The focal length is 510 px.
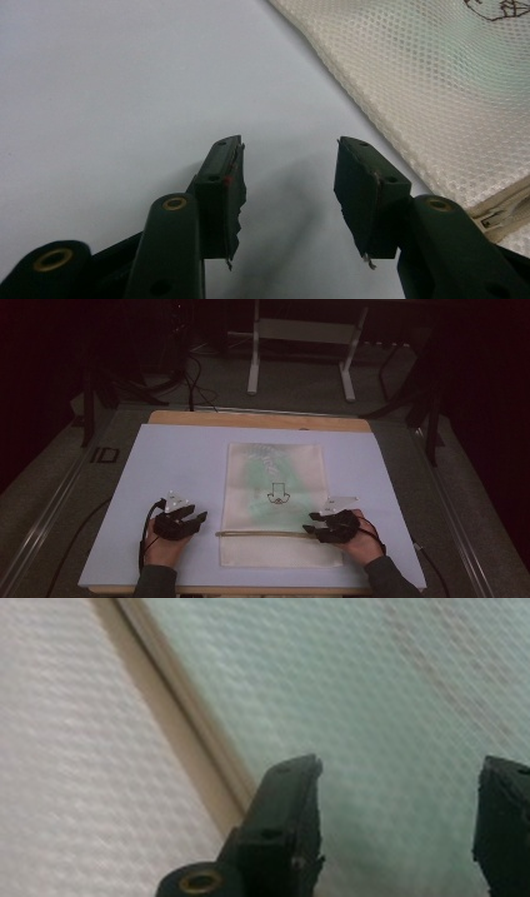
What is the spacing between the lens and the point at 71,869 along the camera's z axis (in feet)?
0.45

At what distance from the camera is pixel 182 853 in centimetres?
13.1

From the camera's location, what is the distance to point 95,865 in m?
0.14

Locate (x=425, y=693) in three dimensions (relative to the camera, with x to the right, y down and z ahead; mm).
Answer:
(48, -16, 150)

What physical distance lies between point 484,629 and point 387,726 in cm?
4.8

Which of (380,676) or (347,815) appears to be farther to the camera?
(380,676)

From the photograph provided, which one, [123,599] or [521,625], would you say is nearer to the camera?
[521,625]

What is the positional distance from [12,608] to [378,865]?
0.14 metres

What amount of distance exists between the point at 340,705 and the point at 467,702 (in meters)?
0.04

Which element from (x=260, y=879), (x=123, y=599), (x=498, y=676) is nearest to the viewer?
(x=260, y=879)

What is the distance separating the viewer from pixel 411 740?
14.3cm

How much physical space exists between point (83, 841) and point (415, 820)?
8.7 centimetres

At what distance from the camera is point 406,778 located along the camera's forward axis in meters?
0.14

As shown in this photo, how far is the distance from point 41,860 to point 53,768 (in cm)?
2.6

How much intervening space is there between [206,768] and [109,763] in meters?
0.03

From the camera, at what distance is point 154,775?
0.15 m

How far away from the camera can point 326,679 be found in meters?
0.15

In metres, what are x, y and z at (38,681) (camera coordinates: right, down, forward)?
(-0.067, -0.019, 0.167)

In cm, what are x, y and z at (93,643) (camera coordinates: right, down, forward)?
(-5.2, -3.2, 17.1)

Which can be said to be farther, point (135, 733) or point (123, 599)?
point (123, 599)

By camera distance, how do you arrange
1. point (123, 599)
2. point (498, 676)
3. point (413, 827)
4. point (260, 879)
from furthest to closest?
point (123, 599) → point (498, 676) → point (413, 827) → point (260, 879)

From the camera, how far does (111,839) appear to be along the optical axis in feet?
0.46

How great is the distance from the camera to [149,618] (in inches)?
6.77
